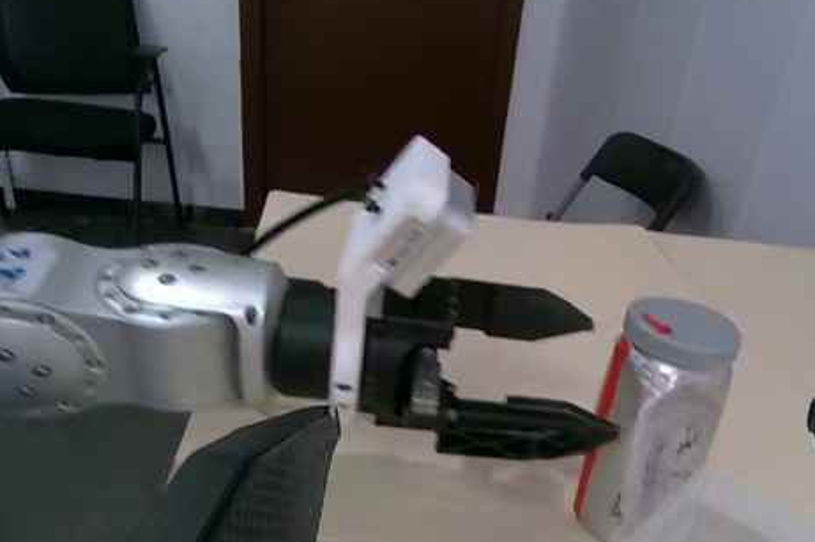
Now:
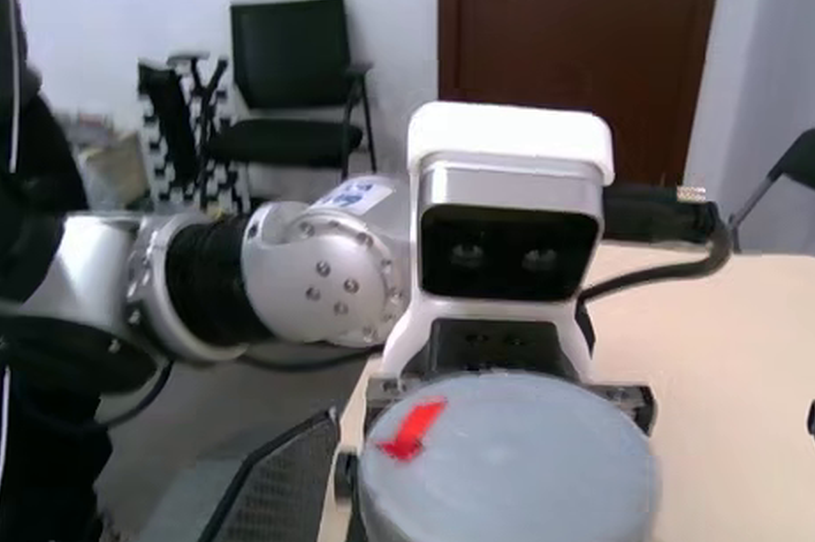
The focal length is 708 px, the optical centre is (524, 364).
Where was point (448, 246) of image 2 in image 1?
moved
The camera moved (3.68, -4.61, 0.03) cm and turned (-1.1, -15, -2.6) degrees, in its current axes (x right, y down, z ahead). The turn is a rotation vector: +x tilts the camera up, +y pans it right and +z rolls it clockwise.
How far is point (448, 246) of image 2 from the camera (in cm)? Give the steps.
Same point in image 1: it moved, so can't triangulate
Depth by eye ≈ 16.4 cm
